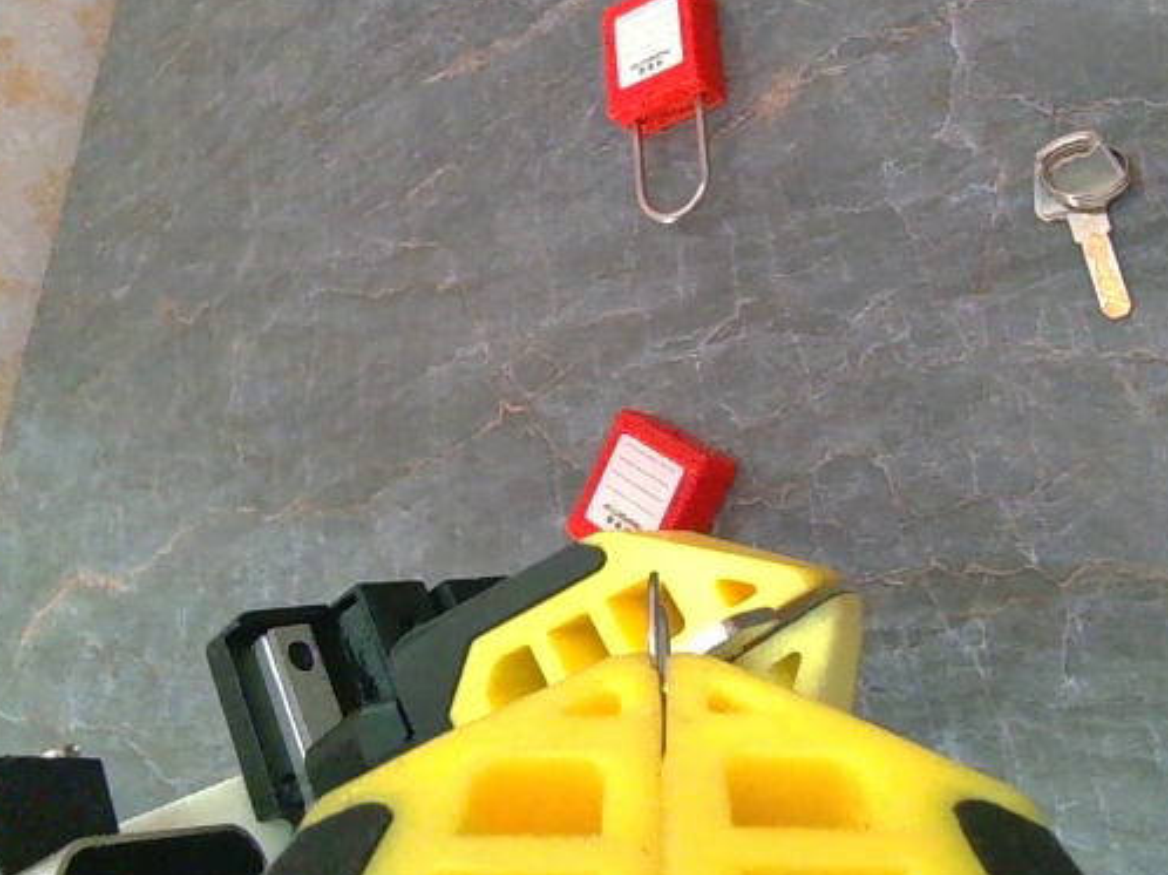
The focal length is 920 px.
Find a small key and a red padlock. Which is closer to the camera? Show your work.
Small key: pixel (1084, 174), depth ≈ 24.6 cm
Red padlock: pixel (655, 482), depth ≈ 28.2 cm
Compare the depths: 24.6 < 28.2
Answer: small key
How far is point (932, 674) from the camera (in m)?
0.24
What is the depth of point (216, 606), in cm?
42.7
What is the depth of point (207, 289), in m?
0.49
